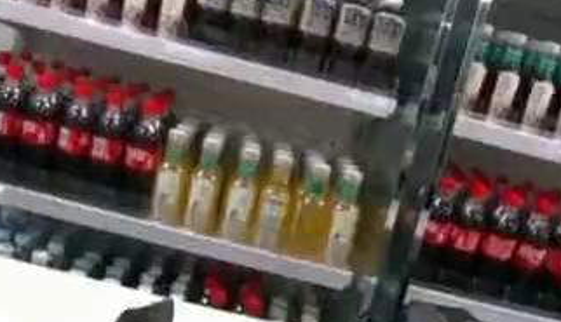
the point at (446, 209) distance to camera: 3.9 feet
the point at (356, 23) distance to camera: 3.9 feet
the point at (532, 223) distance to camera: 4.0 feet
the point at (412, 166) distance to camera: 3.5 feet
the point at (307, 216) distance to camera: 3.9 feet
